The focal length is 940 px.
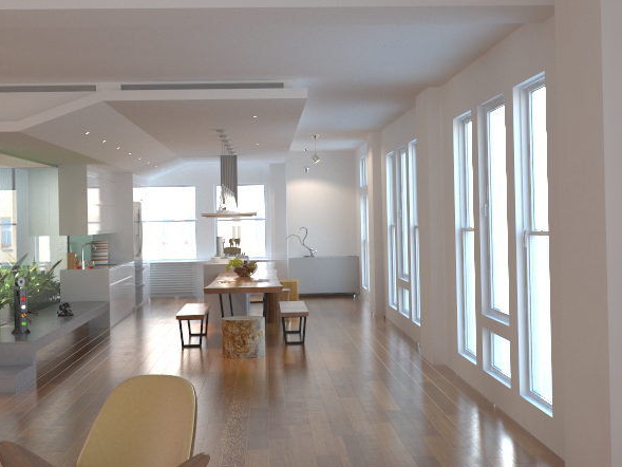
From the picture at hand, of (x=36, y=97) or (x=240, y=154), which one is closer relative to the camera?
(x=36, y=97)

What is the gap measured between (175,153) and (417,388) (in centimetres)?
800

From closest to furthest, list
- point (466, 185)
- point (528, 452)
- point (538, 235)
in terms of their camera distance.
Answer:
1. point (528, 452)
2. point (538, 235)
3. point (466, 185)

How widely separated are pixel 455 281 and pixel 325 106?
114 inches

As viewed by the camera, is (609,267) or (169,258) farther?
(169,258)

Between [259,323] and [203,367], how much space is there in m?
0.88

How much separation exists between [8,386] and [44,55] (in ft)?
9.68

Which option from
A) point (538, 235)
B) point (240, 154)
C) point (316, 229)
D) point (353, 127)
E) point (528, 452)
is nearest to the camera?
point (528, 452)

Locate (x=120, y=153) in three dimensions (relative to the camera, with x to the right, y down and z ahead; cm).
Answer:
(-251, -105, 1235)

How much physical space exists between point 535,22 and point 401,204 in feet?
21.6

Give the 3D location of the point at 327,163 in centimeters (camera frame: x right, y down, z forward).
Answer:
(32, -133, 1771)

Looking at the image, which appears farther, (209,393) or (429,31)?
(209,393)

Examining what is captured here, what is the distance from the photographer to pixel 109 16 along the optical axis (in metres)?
5.30

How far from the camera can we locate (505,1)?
5.21 meters

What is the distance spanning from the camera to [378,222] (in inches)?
545

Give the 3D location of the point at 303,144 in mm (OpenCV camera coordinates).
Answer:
(-124, -1507, 15772)

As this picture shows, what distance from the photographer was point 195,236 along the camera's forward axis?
1824 centimetres

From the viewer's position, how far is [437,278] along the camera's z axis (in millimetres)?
9140

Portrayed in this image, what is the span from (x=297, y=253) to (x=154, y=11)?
1264 cm

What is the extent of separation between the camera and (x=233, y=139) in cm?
1254

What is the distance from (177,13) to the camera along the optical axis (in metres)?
5.25

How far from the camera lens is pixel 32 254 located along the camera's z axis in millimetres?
11517

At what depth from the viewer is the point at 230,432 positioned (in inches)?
254
